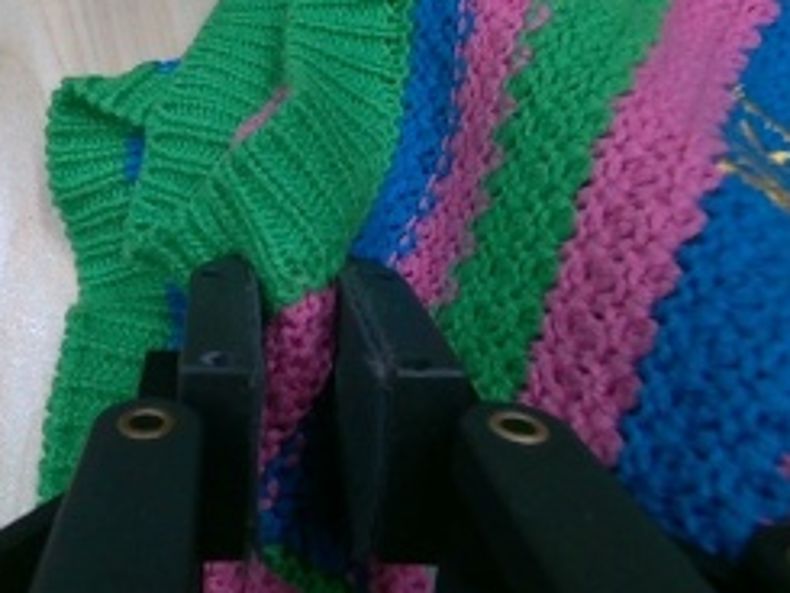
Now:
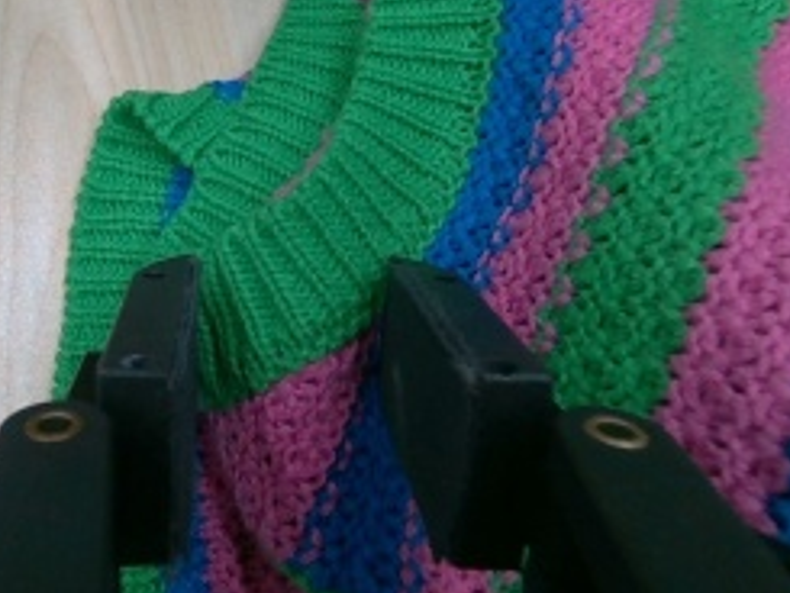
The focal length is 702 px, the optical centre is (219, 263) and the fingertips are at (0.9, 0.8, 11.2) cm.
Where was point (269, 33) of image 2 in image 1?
[206, 17]
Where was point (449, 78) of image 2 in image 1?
[372, 53]
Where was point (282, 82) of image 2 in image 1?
[221, 52]
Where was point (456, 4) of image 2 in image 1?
out of view
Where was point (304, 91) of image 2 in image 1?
[244, 63]
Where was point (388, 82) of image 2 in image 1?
[316, 50]
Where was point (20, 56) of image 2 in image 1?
out of view
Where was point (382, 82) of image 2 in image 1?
[310, 50]
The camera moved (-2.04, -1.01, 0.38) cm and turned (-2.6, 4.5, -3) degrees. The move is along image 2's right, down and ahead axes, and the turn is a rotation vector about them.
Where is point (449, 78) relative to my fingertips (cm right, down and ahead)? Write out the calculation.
Match in image 1: (372, 53)
Lens distortion: small
With the camera's turn undone = (372, 53) rotated by (2.6, -4.5, 3) degrees = (328, 28)
Shift in x = 328 − 449 = -121 px
Pixels from centre = 328 − 219 = 109 px
Depth = (focal length × move right − pixels from centre × move ahead) ÷ shift = (702 × (-2.04) − 109 × 0.38) ÷ (-121) = (-1432.08 − 41.42) ÷ (-121) = -1473.5 ÷ (-121) = 12.2 cm
Right of the camera = (x − centre x) × depth ÷ focal length = (449 − 219) × 12.2 ÷ 702 = 4.0 cm
Down from the camera = (y − centre y) × depth ÷ focal length = (78 − 263) × 12.2 ÷ 702 = -3.2 cm
Offset = (right, down, depth) − fingertips = (4.0, -3.2, 12.2) − (0.9, 0.8, 11.2) = (3.1, -4.0, 1.0) cm
Between the fingers? no
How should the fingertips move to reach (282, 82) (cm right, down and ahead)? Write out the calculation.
Match in image 1: (221, 52)
Lens distortion: small
With the camera's turn undone = (221, 52) rotated by (2.6, -4.5, 3) degrees = (177, 15)
Shift in x = 177 − 282 = -105 px
Pixels from centre = 177 − 219 = -42 px
Depth = (focal length × move right − pixels from centre × move ahead) ÷ shift = (702 × (-2.04) − (-42) × 0.38) ÷ (-105) = (-1432.08 − (-15.96)) ÷ (-105) = -1416.12 ÷ (-105) = 13.5 cm
Right of the camera = (x − centre x) × depth ÷ focal length = (282 − 219) × 13.5 ÷ 702 = 1.2 cm
Down from the camera = (y − centre y) × depth ÷ focal length = (82 − 263) × 13.5 ÷ 702 = -3.5 cm
Offset = (right, down, depth) − fingertips = (1.2, -3.5, 13.5) − (0.9, 0.8, 11.2) = (0.3, -4.3, 2.3) cm
Between the fingers? no
